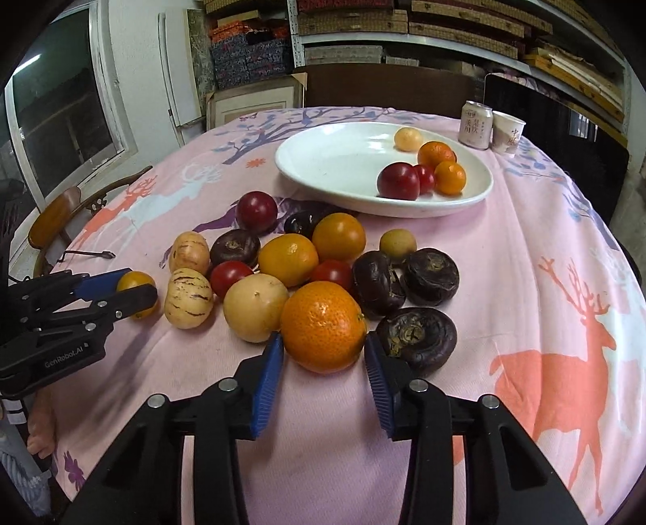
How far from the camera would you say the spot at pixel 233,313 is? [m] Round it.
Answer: 0.13 m
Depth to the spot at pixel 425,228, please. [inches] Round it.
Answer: 8 in
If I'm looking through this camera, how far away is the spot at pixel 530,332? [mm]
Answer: 125 mm
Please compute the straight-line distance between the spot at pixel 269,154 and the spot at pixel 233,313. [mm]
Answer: 307 mm
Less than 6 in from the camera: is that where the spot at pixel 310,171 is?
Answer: no
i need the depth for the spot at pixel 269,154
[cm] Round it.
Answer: 35 cm
